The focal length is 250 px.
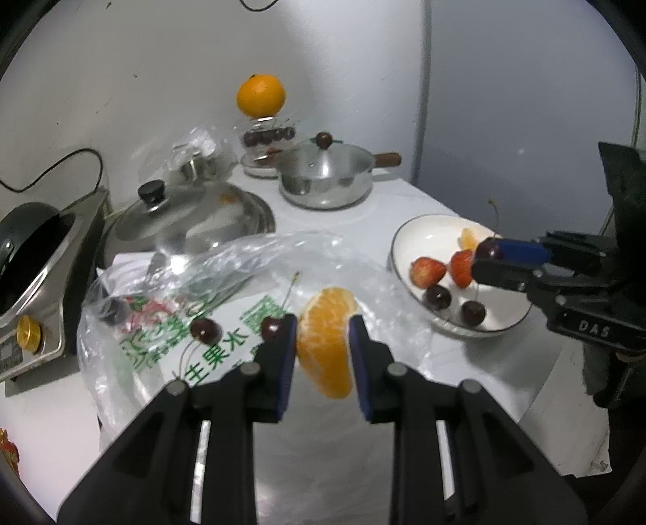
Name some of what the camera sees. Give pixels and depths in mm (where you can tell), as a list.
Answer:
- crinkled clear plastic bag [170,306]
- peeled orange segment [327,341]: 108 mm

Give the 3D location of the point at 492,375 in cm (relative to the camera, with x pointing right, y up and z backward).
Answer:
(16.4, -11.0, -17.7)

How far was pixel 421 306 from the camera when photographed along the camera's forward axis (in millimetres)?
205

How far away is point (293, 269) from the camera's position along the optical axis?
243 millimetres

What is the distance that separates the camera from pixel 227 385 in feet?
0.22

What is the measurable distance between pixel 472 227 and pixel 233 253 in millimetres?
305

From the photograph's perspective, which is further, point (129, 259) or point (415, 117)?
point (415, 117)

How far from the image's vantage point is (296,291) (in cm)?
24.6

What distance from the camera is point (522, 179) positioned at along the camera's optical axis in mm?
349

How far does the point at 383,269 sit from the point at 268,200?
0.27 meters

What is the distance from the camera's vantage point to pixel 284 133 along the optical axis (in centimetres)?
43.3

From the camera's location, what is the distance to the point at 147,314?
19.9 centimetres

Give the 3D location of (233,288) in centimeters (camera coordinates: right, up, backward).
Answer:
(-9.7, -3.0, -25.7)

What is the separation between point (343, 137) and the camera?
66.2cm

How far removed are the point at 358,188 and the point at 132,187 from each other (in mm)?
527

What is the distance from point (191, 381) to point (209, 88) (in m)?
0.56

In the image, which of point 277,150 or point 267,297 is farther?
point 277,150

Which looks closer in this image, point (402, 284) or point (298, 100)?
point (402, 284)
